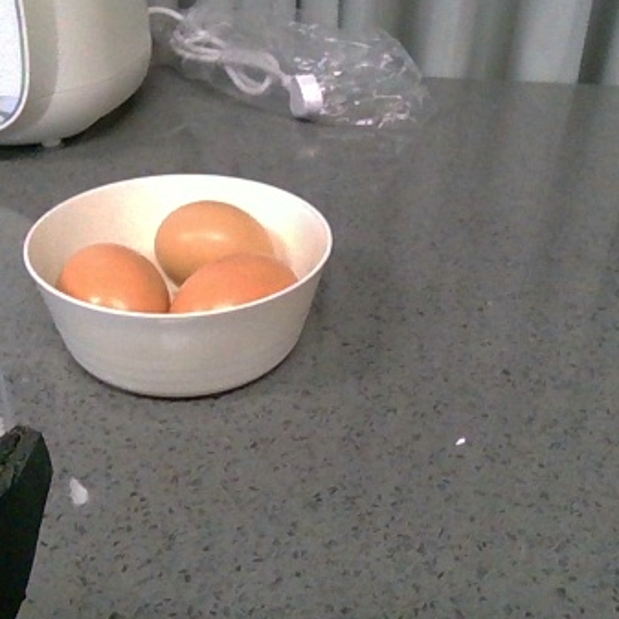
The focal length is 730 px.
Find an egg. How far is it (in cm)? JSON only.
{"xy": [111, 276], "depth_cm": 26.7}
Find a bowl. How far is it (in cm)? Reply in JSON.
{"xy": [155, 355], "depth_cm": 25.0}
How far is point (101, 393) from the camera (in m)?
0.28
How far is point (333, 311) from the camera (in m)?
0.33
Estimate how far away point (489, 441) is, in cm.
25.7
